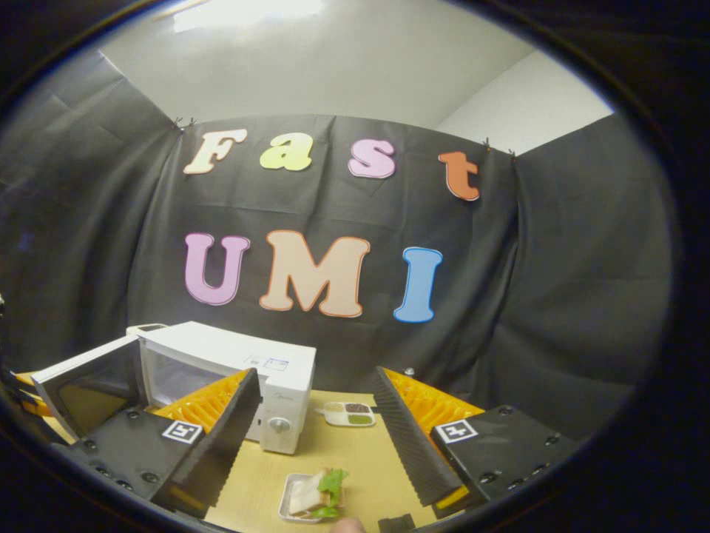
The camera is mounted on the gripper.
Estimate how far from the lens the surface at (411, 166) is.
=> 94.6 cm.
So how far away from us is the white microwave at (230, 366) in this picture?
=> 37.1 cm.
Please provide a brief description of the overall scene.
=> A fisheye view shows two gripper jaws with orange and black parts above a light wooden table, which holds a white microwave, a small dish containing what appears to be a sandwich with green leaves, and a divided white dish. Behind the table hangs a black cloth backdrop decorated with colourful letters that spell "Fast UMI".
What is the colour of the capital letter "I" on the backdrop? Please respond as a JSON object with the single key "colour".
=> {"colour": "blue"}
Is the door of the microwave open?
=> Yes, the door of the microwave is open.
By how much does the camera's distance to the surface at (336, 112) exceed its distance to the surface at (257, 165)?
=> 101.8 cm.
